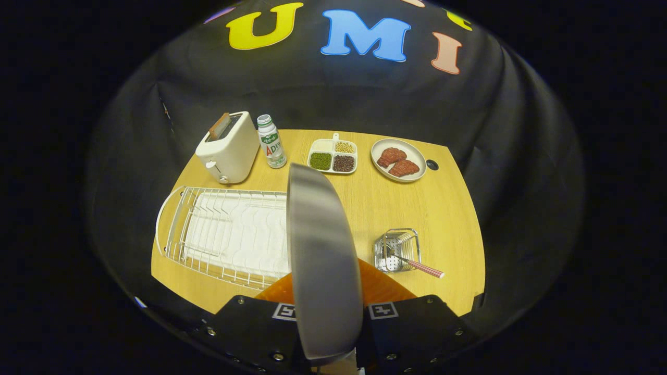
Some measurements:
(1) Depth check: is point (x=386, y=258) in front of point (x=208, y=207) from the camera's point of view?
A) No B) Yes
Solution: B) Yes
(2) How much extra distance from the camera does point (x=386, y=88) have compared with point (x=415, y=199)?
A) 17.2 centimeters B) 36.8 centimeters C) 8.0 centimeters D) 3.8 centimeters
Solution: C) 8.0 centimeters
(3) What margin of depth does point (x=312, y=117) have over point (x=474, y=217)?
A) 25.4 centimeters B) 49.6 centimeters
Solution: A) 25.4 centimeters
(4) What is the distance between the camera and point (x=259, y=79)?
A) 48.1 centimeters B) 22.1 centimeters
Solution: A) 48.1 centimeters
